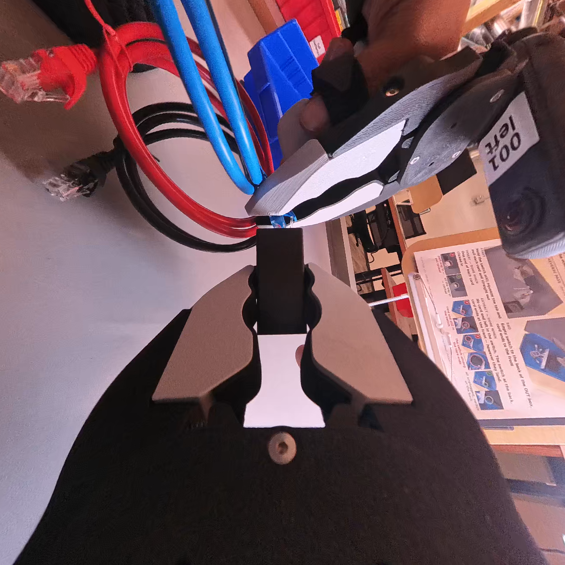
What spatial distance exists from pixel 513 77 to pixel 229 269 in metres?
0.230

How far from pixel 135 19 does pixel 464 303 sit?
1.781 feet

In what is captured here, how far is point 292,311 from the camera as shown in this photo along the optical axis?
0.113 meters

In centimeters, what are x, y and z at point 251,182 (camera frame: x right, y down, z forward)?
(-1.8, -5.7, 13.5)

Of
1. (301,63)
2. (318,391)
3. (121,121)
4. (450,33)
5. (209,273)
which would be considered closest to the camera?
(318,391)

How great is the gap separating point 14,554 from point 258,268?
0.153 metres

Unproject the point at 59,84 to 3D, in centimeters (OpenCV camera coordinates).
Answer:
(-9.0, -8.0, 9.5)

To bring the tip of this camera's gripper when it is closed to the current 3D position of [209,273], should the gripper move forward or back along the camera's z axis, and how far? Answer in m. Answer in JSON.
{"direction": "forward", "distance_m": 0.078}

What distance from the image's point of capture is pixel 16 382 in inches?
4.23

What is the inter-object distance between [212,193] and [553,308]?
53.6cm

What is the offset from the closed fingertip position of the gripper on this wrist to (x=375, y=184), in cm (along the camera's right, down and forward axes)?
(6.2, -5.7, 1.3)

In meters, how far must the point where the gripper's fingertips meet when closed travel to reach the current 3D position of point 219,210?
0.148

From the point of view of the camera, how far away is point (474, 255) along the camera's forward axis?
0.422 metres

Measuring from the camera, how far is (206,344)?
79mm

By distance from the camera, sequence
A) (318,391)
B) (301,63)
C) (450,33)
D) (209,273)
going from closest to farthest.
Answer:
(318,391)
(450,33)
(209,273)
(301,63)

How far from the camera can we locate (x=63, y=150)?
14.5 cm

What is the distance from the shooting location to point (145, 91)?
0.209 metres

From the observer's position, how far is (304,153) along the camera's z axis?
0.122 meters

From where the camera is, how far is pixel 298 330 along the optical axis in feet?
0.374

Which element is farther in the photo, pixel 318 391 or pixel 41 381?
pixel 41 381

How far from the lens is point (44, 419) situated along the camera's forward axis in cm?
11.2

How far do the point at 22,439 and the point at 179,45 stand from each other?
168mm

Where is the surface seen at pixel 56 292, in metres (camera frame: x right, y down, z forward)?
(-0.120, 0.006, 0.127)

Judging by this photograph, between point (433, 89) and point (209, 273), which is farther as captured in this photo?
point (209, 273)

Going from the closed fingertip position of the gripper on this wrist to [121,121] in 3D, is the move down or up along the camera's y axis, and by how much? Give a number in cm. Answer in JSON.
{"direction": "up", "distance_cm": 6.0}

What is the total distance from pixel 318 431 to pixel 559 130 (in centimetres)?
16.6

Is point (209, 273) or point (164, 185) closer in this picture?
point (164, 185)
